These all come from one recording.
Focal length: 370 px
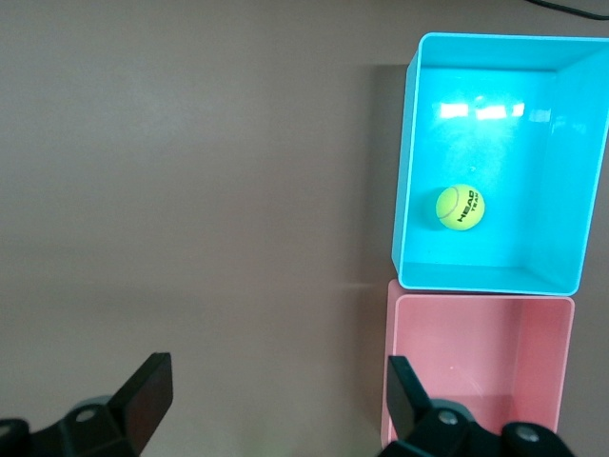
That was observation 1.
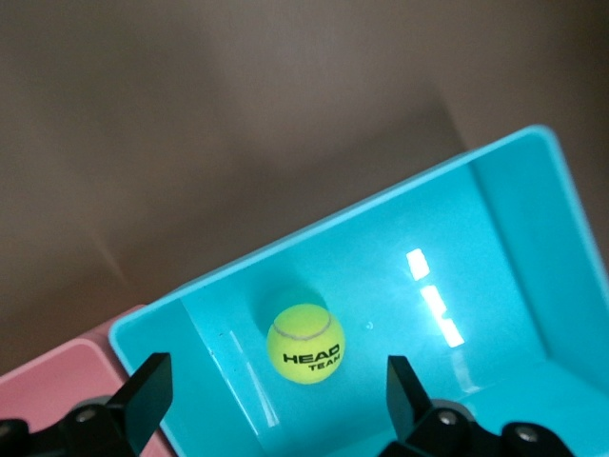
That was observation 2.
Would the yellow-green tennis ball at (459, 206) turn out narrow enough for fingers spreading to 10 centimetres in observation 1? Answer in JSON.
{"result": true}
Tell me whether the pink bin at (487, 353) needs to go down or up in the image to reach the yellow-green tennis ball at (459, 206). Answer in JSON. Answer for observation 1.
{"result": "up"}
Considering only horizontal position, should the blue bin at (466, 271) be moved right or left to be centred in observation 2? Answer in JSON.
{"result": "left"}
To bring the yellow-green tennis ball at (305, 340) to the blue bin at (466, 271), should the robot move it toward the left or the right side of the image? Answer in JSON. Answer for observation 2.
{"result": "right"}
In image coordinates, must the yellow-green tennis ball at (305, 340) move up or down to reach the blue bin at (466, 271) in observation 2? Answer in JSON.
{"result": "up"}
